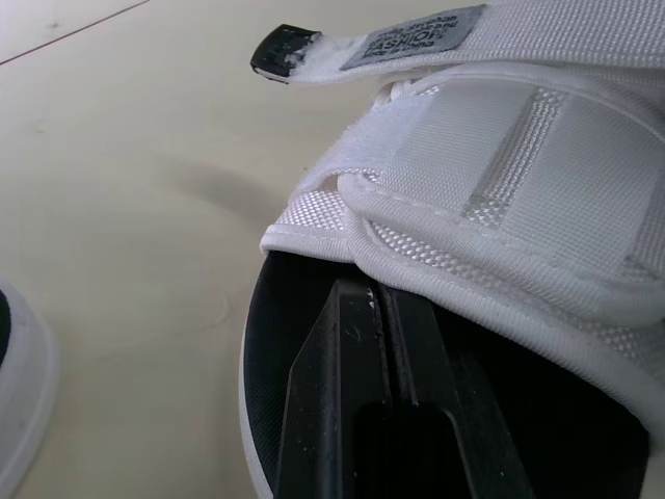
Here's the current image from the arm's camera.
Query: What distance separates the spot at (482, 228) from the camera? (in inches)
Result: Roughly 3 inches.
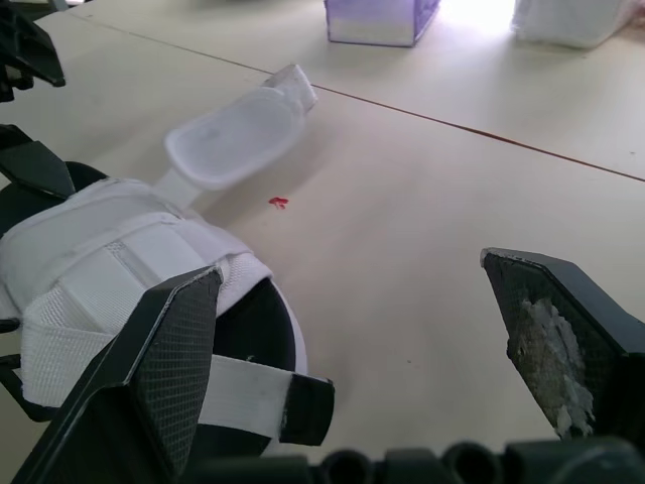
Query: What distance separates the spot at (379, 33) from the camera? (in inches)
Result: Roughly 15 inches.
